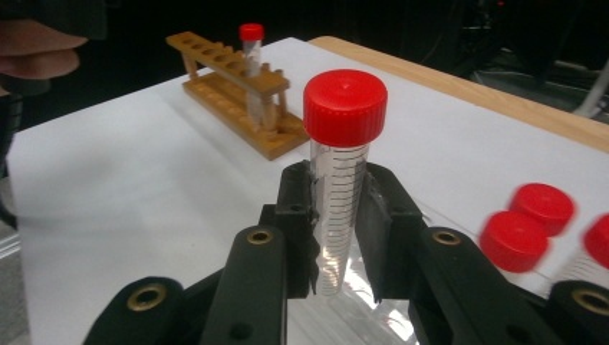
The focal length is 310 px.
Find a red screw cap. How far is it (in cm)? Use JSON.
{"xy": [345, 92], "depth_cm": 6.3}
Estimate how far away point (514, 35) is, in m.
1.759
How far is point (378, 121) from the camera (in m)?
0.065
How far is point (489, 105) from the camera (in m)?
0.441
